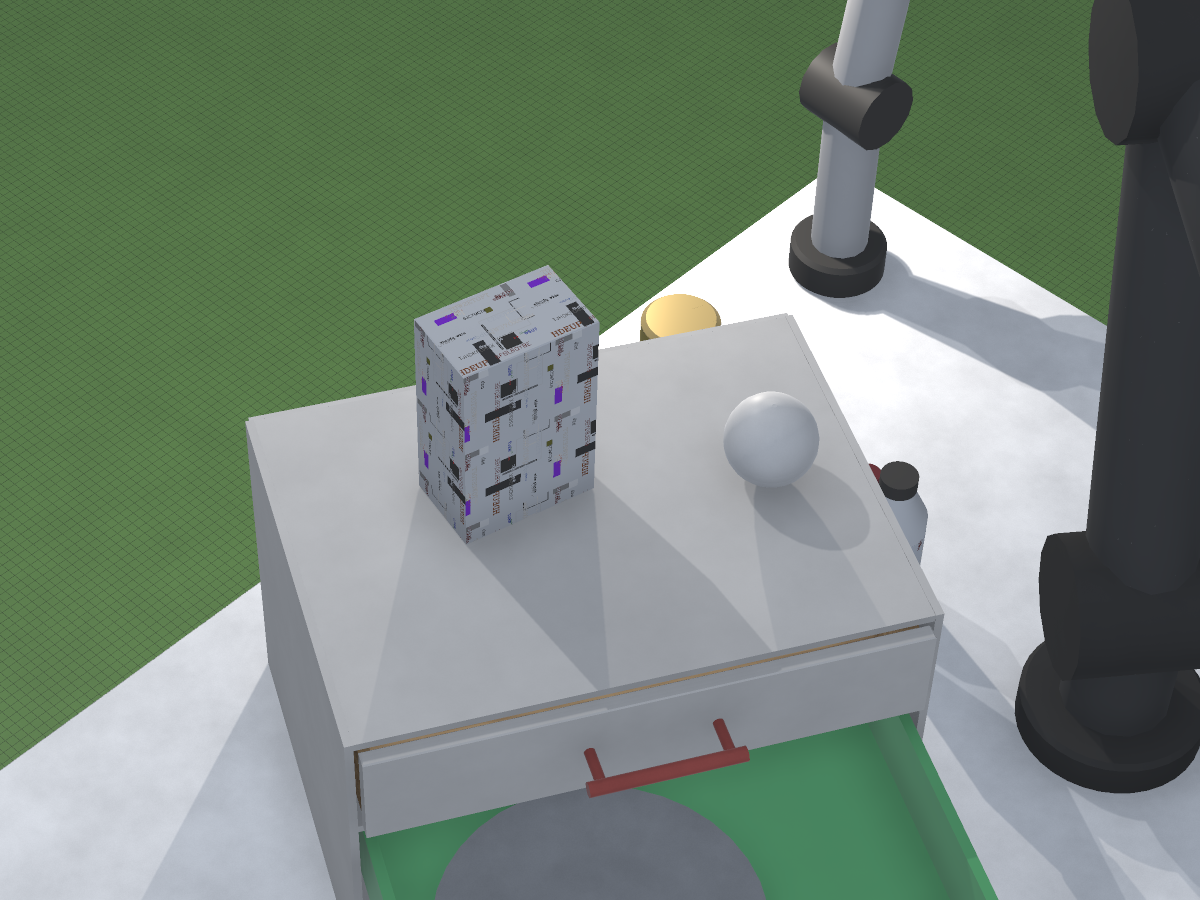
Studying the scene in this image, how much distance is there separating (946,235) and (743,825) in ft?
2.53

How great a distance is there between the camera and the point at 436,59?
383.6 cm

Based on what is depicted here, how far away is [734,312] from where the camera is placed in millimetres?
2470

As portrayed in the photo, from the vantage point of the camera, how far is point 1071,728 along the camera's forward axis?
211.1 cm

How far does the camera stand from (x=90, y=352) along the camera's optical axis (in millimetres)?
3423

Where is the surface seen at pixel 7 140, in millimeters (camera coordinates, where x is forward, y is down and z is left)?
(3695, -409, 783)

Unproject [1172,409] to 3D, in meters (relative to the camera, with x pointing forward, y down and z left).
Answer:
(1.921, -0.028, -0.393)

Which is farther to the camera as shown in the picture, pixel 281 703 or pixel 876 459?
pixel 876 459

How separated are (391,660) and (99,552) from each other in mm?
1427

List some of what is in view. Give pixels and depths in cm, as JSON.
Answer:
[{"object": "box", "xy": [506, 402], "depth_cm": 183.5}]

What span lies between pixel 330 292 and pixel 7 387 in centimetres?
41.8

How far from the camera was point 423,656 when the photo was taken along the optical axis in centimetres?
184.2

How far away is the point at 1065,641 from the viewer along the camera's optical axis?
2.04m

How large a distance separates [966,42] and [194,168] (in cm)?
108.4

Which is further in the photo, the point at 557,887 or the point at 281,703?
the point at 281,703

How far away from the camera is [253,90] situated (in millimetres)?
3780

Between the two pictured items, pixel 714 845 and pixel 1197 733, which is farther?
pixel 1197 733

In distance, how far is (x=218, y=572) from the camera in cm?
318.1
